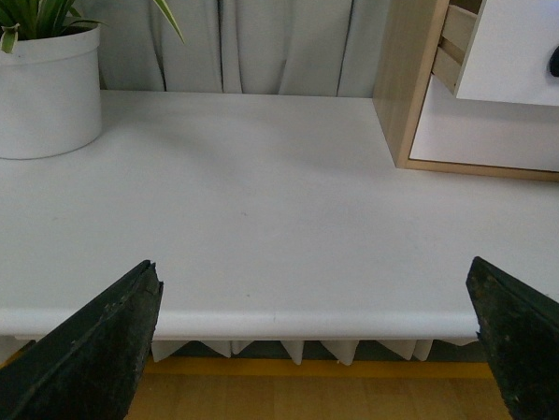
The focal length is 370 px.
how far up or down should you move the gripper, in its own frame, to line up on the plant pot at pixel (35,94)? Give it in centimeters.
down 3.1 cm
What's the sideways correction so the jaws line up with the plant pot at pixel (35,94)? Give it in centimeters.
left 26.1 cm
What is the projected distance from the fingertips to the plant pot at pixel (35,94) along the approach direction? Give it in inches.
about 12.5 in
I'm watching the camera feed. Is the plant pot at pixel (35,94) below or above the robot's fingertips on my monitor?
above
